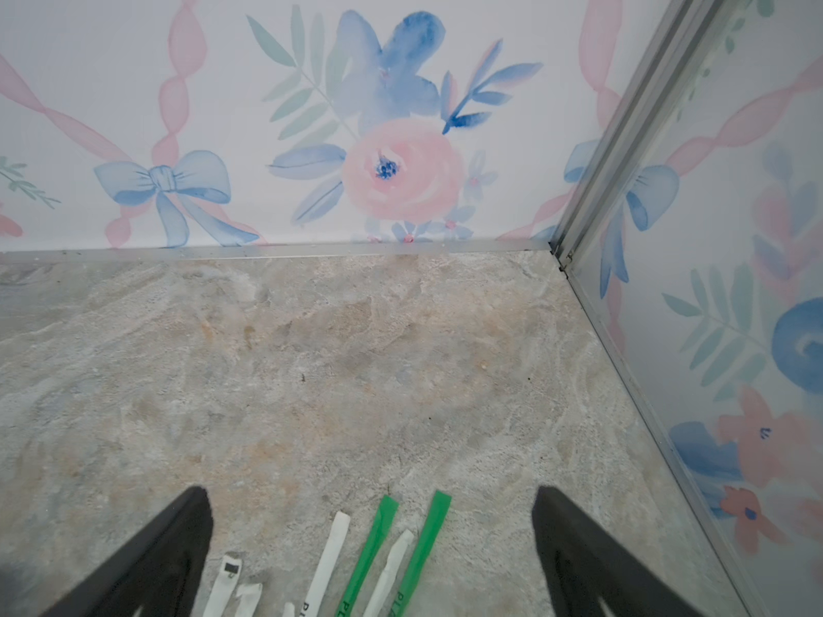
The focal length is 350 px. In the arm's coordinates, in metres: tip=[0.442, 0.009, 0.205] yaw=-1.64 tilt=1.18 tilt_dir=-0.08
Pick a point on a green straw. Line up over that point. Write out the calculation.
Green straw: pixel (442, 500)
Where the gripper would land: (377, 581)
Error right in the image: about 0.049 m
Error up in the image: about 0.047 m
Image right, in the arm's axes = (cos(yaw), sin(yaw)) = (cos(-1.64), sin(-1.64)) = (-0.069, -0.998)
Image up, in the arm's axes = (-sin(yaw), cos(yaw)) = (0.998, -0.069)
Move = error right * image right + error up * image up = 0.049 * (-0.069, -0.998) + 0.047 * (0.998, -0.069) = (0.044, -0.052) m
Goal = tip + move = (0.442, 0.009) + (0.044, -0.052) = (0.486, -0.043) m
Distance to move = sqrt(0.044^2 + (-0.052)^2) = 0.068 m
Lined up before moving (within 0.02 m)? 0.068 >= 0.02, so no
